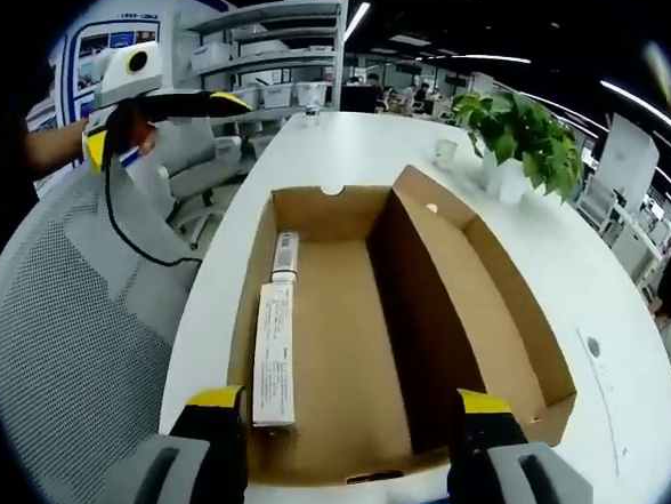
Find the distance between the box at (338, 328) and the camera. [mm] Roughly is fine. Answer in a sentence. From the viewpoint of this photo, the box at (338, 328) is 240 mm away.
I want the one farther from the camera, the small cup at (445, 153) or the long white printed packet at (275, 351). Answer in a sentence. Between the small cup at (445, 153) and the long white printed packet at (275, 351), the one lying at greater depth is the small cup.
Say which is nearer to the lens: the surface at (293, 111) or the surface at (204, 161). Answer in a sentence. The nearer to the camera, of the surface at (293, 111) and the surface at (204, 161), is the surface at (204, 161).
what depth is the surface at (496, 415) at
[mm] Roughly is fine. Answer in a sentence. The range from the camera to the surface at (496, 415) is 64 mm.
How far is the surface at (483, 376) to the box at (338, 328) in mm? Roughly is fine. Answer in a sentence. Between the surface at (483, 376) and the box at (338, 328), the distance is 154 mm.
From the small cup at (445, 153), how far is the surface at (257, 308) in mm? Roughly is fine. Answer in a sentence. Measured point to point, the small cup at (445, 153) and the surface at (257, 308) are 668 mm apart.
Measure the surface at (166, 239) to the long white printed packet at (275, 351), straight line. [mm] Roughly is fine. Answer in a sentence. The distance separating the surface at (166, 239) and the long white printed packet at (275, 351) is roughly 236 mm.
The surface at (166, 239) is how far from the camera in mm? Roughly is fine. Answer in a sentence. The surface at (166, 239) appears at a camera distance of 268 mm.
